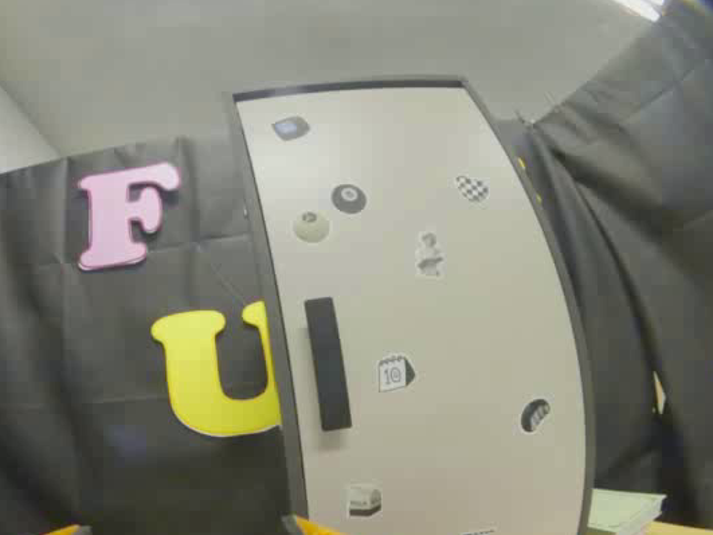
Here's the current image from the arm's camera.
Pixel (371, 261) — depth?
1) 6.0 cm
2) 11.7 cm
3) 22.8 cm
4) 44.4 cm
4

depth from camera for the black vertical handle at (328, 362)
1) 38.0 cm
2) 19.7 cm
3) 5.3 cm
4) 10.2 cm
1

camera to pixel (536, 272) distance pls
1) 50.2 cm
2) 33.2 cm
1

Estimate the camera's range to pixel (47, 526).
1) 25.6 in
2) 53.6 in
1

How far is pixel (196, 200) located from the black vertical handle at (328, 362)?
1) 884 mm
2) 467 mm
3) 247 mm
1

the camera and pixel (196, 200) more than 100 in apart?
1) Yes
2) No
2

